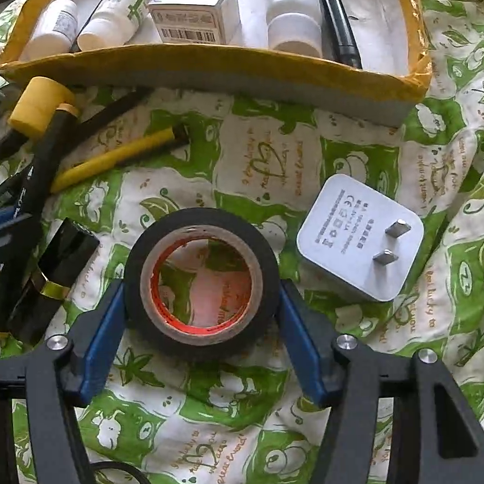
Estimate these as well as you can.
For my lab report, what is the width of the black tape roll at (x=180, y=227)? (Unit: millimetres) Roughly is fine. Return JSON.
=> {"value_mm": 59}
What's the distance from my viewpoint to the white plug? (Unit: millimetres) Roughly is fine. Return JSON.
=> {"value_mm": 103}
